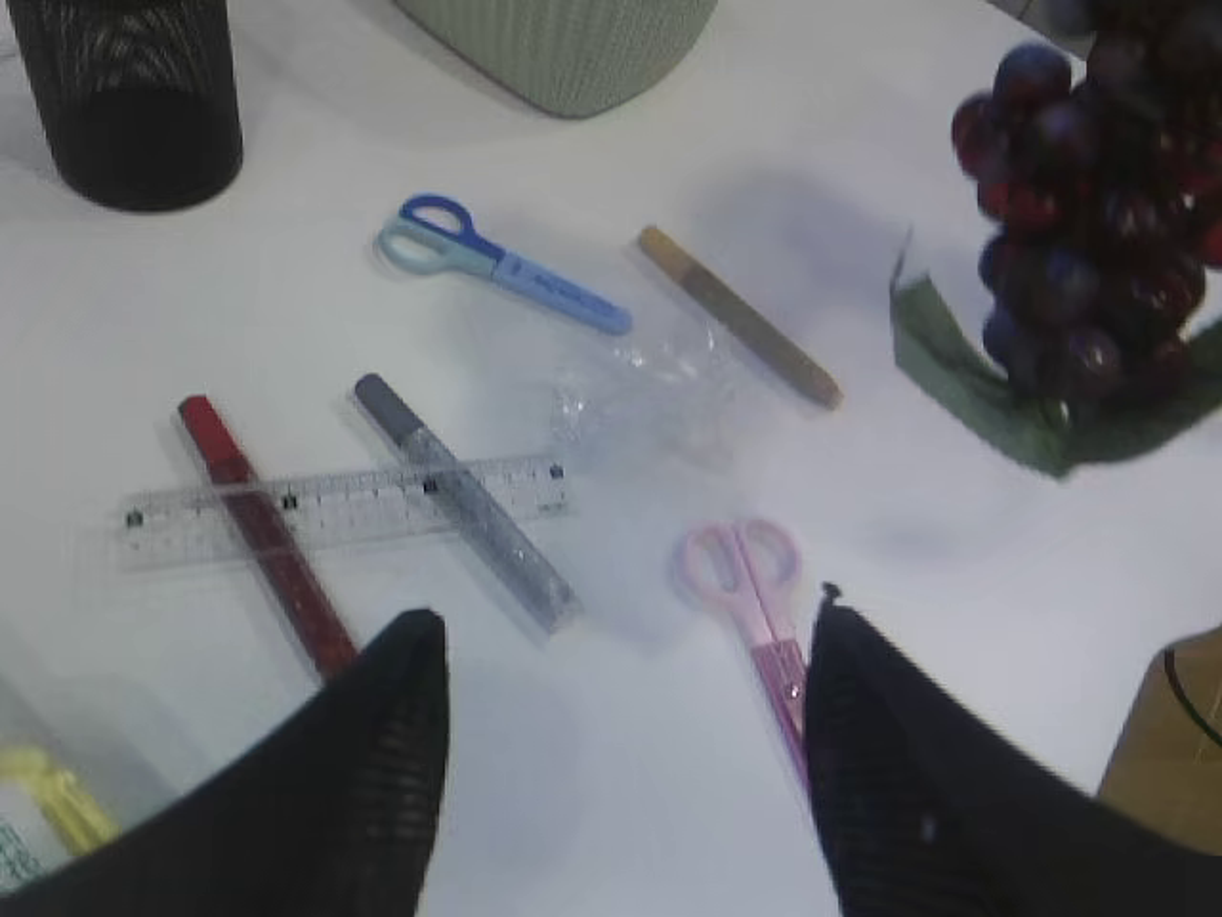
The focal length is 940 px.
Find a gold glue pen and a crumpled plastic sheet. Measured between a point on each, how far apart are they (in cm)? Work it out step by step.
Gold glue pen: at (737, 314), depth ≈ 45.6 cm
Crumpled plastic sheet: at (650, 392), depth ≈ 42.2 cm
Offset in the image plane ≈ 5.9 cm
Depth offset = 45.6 - 42.2 = 3.4 cm
Distance = sqrt(offset in the image plane^2 + depth offset^2) = sqrt(5.9^2 + 3.4^2) = 6.8 cm
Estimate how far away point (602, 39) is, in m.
0.473
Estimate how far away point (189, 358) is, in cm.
38.0
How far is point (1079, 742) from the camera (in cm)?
37.4
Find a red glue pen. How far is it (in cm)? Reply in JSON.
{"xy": [258, 535], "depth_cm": 33.1}
